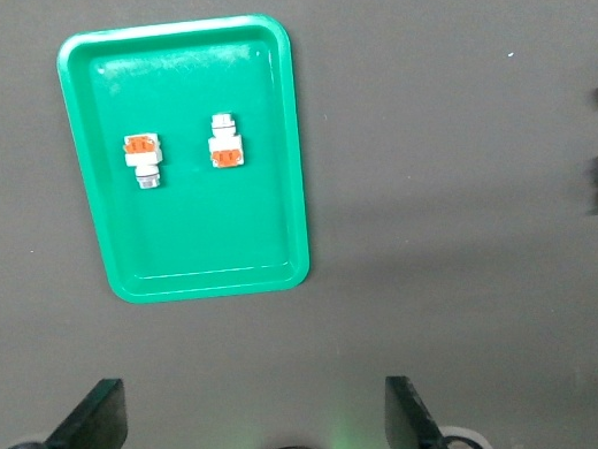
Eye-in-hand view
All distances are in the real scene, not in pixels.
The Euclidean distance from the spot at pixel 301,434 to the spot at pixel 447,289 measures 32.1 cm.
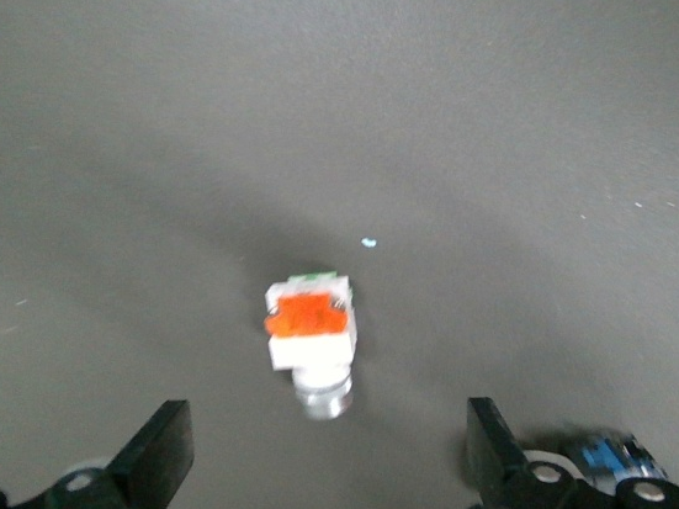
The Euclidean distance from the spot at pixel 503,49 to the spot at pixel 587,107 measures 4.6 cm.
